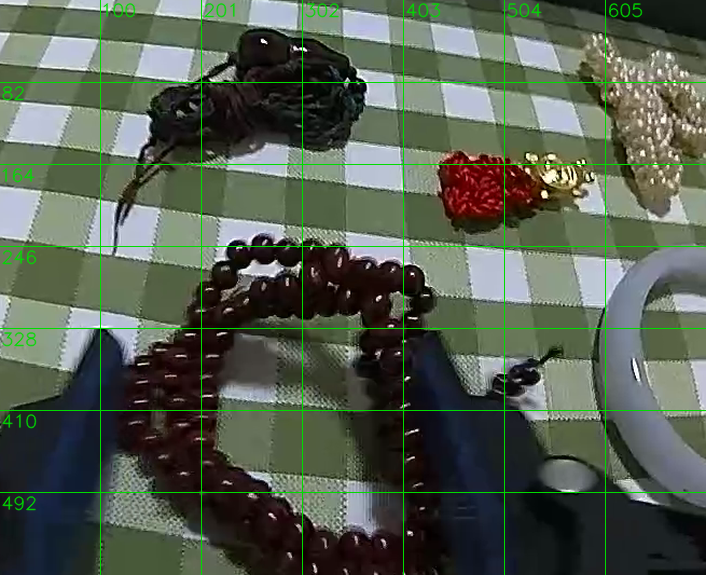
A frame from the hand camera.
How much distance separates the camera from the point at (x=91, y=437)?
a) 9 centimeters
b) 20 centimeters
a

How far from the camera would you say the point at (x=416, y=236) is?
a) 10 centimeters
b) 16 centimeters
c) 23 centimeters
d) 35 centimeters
b

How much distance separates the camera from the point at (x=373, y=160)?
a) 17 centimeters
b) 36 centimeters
a

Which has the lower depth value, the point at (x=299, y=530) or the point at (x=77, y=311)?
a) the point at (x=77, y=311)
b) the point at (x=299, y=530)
b

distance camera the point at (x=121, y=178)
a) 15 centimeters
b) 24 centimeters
a

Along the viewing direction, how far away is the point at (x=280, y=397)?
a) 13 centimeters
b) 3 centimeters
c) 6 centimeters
a

